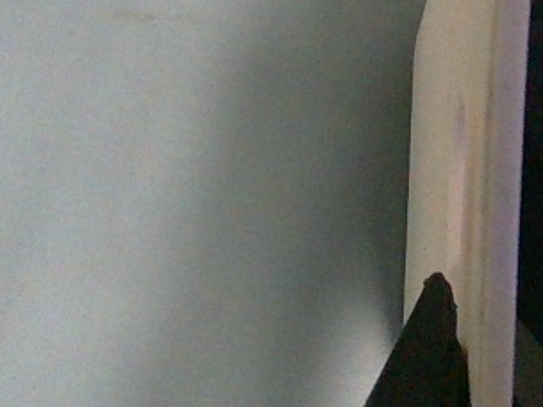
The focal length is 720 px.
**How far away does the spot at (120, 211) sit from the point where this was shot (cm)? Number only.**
27.6

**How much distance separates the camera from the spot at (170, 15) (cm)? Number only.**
27.6

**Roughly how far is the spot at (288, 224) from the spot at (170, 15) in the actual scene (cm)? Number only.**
9.1

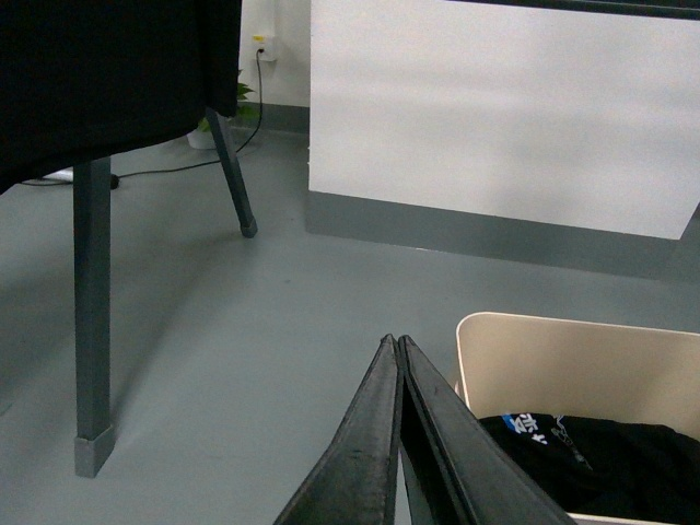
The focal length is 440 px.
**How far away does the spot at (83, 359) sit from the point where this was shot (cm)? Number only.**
55.8

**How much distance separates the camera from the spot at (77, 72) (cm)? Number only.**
35.3

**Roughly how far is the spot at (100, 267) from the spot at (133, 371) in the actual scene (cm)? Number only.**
27.0

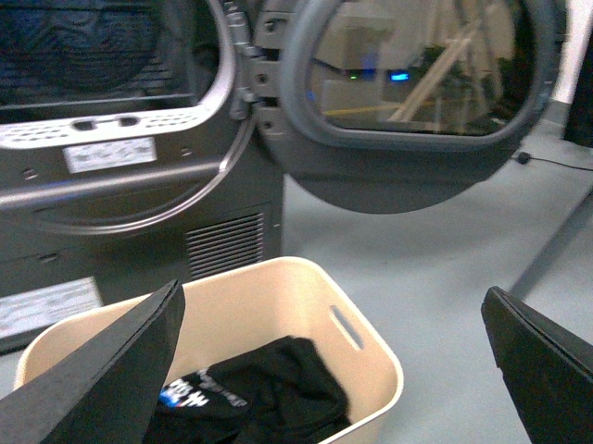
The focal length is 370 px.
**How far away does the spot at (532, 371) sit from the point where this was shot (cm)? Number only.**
8.2

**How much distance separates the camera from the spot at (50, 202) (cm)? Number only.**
55.3

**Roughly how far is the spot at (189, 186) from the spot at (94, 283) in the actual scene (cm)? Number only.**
24.0

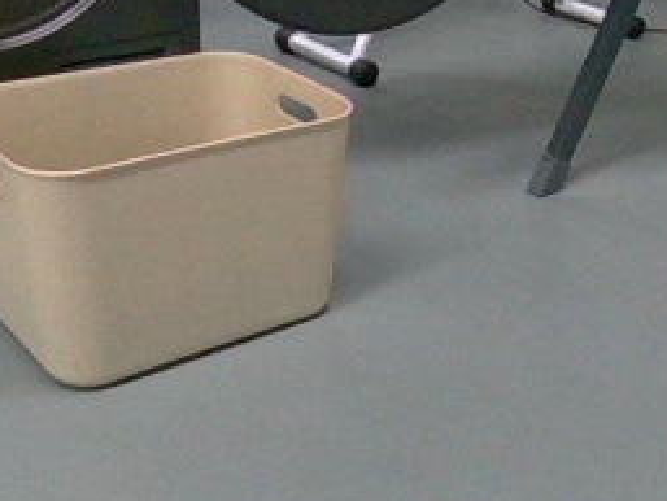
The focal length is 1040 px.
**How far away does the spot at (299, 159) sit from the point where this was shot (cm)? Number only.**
111.9

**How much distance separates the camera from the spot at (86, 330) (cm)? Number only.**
104.8

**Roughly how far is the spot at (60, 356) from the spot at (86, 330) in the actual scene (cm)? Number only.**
4.3

